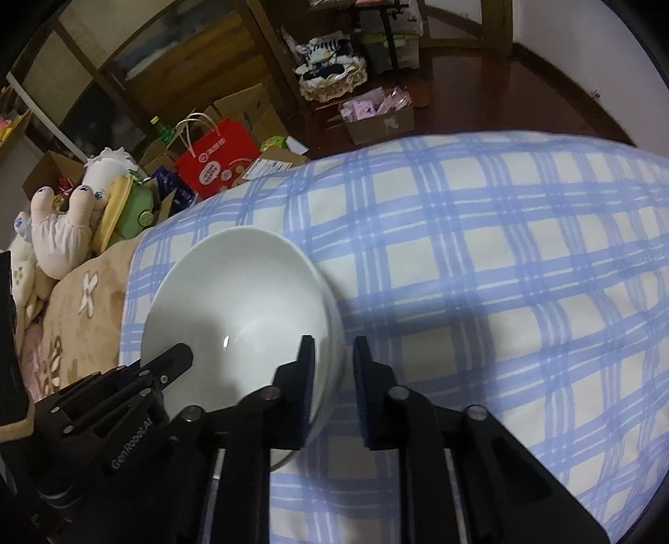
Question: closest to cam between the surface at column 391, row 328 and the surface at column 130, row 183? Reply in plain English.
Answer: Of the surface at column 391, row 328 and the surface at column 130, row 183, the lower depth value goes to the surface at column 391, row 328.

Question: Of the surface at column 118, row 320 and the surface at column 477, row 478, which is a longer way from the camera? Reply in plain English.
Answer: Between the surface at column 118, row 320 and the surface at column 477, row 478, the one lying at greater depth is the surface at column 118, row 320.

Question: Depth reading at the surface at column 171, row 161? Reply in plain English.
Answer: Looking through the camera, the surface at column 171, row 161 is about 62.9 centimetres away.

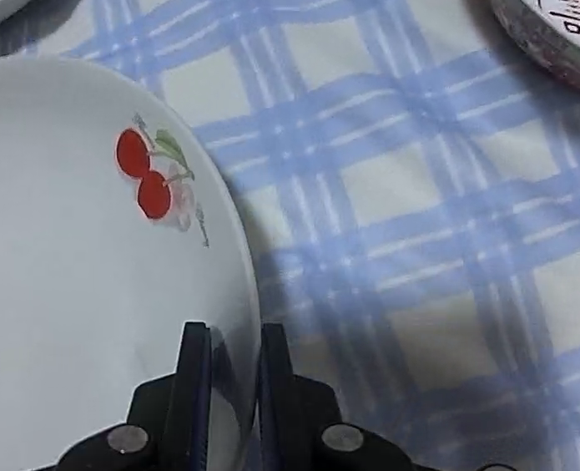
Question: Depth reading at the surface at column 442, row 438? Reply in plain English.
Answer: Looking through the camera, the surface at column 442, row 438 is about 14.0 centimetres away.

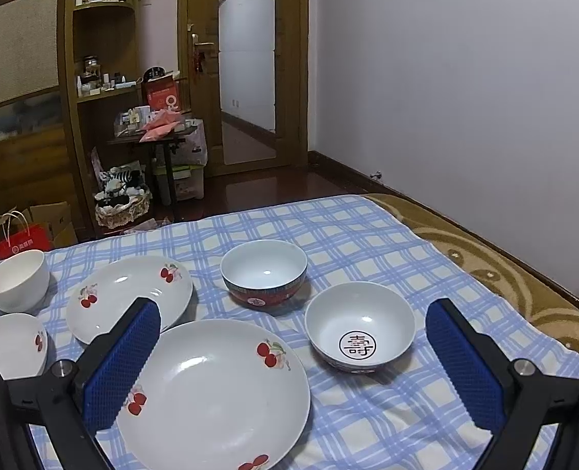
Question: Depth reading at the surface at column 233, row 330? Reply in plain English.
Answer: Looking through the camera, the surface at column 233, row 330 is about 32.8 centimetres away.

